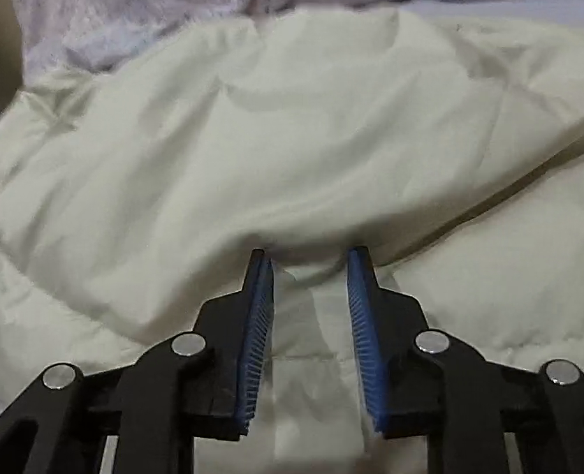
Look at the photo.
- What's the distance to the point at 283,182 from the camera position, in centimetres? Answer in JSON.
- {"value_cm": 12.2}
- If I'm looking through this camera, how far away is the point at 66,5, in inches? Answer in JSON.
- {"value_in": 17.0}
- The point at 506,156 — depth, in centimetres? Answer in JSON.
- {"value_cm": 11.2}
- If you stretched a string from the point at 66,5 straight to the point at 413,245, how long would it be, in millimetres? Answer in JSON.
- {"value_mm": 530}
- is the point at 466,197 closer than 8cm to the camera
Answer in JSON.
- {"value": false}
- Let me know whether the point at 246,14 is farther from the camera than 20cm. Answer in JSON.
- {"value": true}
